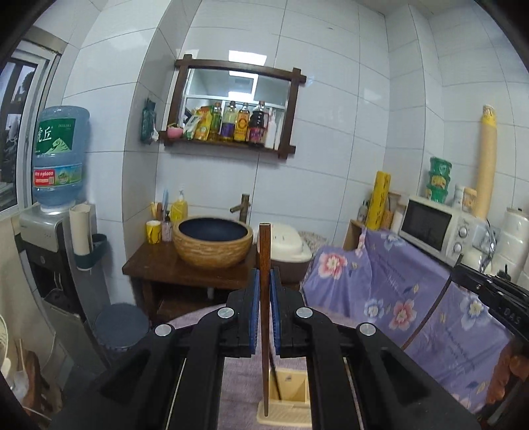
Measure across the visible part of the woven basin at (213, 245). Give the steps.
Real span ≈ 34.4 cm
Opposite edges: (173, 243), (251, 243)
Apparent span = 251 − 173 = 78 px
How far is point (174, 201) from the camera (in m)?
1.11
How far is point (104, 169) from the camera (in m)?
0.63
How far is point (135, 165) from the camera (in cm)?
75.9
